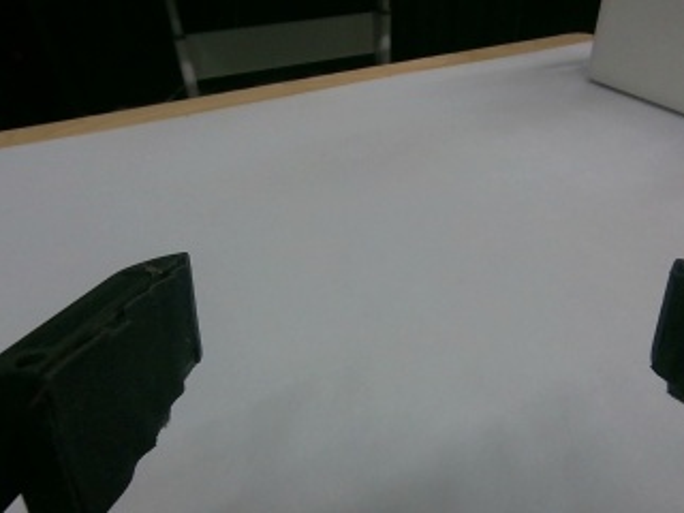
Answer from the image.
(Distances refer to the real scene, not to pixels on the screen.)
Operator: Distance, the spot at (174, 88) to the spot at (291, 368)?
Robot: 72.0 in
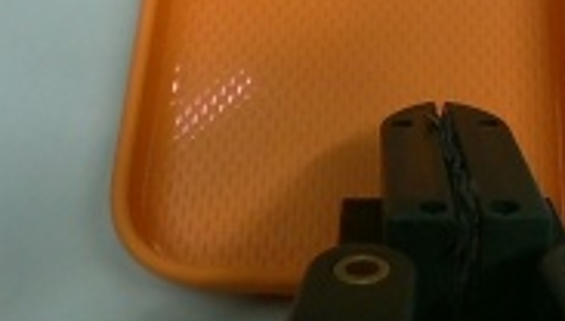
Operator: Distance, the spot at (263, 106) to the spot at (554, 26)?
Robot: 2.2 in
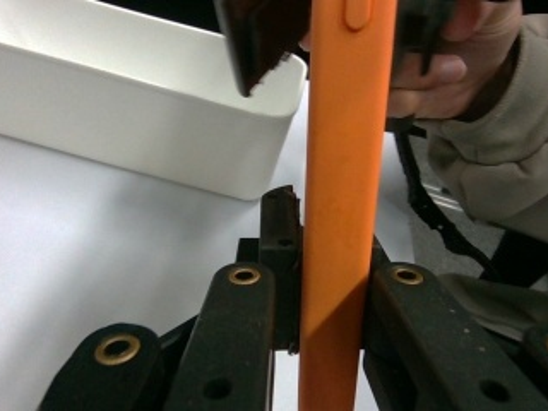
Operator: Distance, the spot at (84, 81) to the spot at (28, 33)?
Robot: 5.5 in
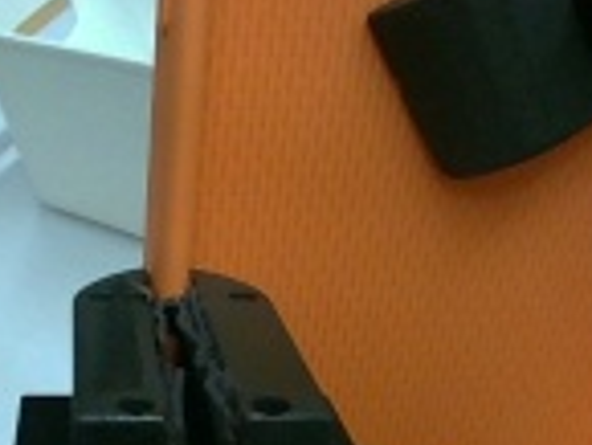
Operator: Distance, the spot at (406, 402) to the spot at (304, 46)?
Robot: 1.8 in
